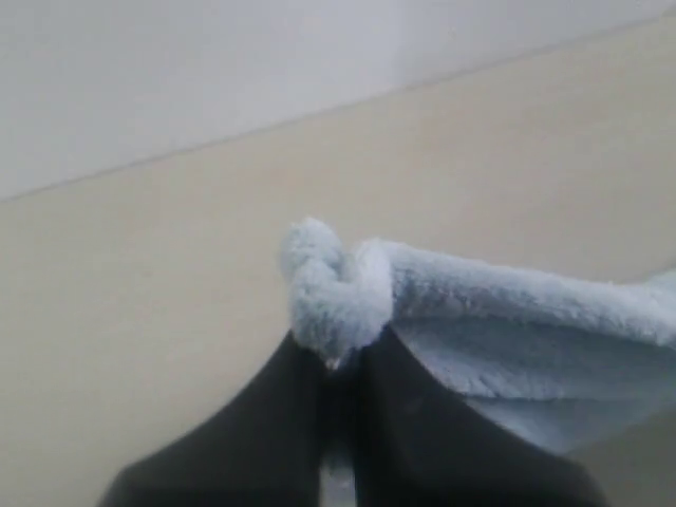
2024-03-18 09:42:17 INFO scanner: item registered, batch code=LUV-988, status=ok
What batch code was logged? The logged batch code was LUV-988.
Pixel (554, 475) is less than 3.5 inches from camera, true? Yes.
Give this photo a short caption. Gripper pinching a pale fuzzy cloth
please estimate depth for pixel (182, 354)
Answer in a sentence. The distance between the camera and pixel (182, 354) comes out to 18.2 inches.
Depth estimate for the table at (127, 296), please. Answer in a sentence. From the lens, the table at (127, 296) is about 20.4 inches away.
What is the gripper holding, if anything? The gripper is pinching a pale, fluffy cloth.
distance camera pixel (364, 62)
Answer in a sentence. The estimated depth of pixel (364, 62) from the camera is 21.2 inches.
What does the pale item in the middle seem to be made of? Soft, fuzzy fabric
